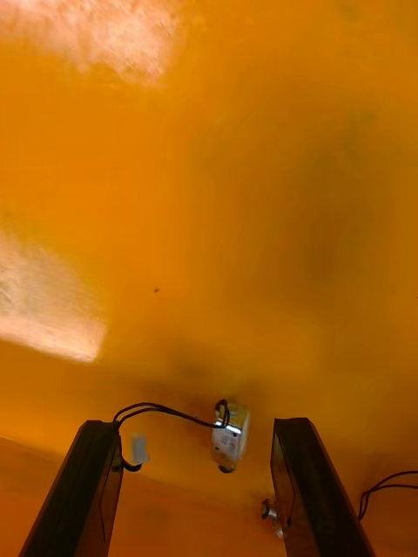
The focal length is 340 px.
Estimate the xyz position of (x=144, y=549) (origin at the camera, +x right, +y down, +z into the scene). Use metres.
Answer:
(-0.021, 0.105, 0.126)

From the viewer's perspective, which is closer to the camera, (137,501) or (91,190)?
(91,190)

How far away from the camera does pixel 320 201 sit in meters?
0.094

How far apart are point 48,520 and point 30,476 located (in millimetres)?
79

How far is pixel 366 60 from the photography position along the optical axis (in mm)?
80

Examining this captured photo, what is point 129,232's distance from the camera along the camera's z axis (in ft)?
0.330

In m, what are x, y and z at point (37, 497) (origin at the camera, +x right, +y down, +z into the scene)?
(-0.062, 0.086, 0.128)

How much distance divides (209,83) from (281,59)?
0.71 inches

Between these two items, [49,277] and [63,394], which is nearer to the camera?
[49,277]

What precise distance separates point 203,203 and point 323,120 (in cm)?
3.7

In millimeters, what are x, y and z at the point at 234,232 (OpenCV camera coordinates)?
(10, -11, 99)

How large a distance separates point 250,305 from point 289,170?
0.139ft

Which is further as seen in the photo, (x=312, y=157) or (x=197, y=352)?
(x=197, y=352)

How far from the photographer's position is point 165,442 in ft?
0.446

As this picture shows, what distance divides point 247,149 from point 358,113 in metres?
0.029

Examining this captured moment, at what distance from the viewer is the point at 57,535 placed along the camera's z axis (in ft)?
0.217

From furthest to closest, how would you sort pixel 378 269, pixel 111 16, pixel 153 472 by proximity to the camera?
1. pixel 153 472
2. pixel 378 269
3. pixel 111 16

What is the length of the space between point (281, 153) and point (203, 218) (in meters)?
0.027

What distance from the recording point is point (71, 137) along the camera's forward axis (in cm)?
9.0

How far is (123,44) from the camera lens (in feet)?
0.267

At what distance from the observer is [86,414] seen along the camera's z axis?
5.18 inches

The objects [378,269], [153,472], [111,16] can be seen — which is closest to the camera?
[111,16]

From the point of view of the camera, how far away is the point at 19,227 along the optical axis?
101 mm
